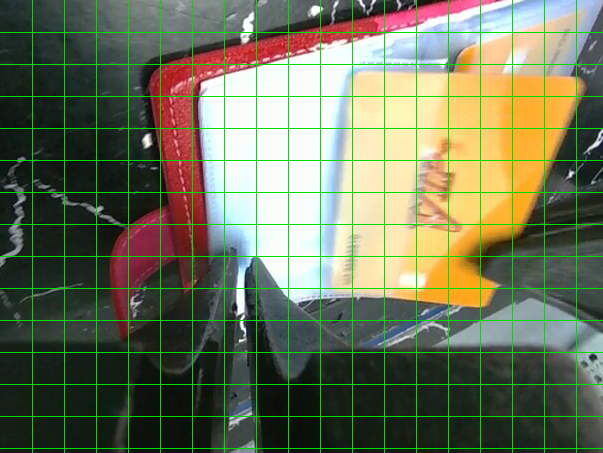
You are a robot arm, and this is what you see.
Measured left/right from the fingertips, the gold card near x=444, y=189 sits 5.9 cm right.
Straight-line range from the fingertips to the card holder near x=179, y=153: 4.9 cm.
